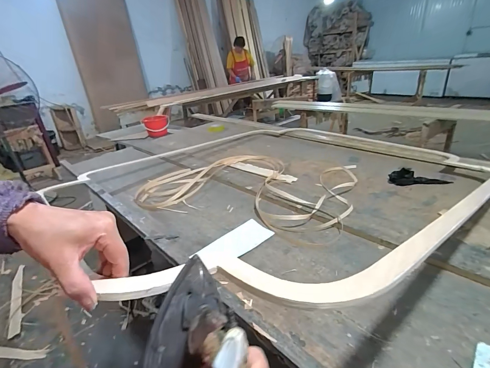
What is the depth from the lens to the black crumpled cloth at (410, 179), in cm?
99.8
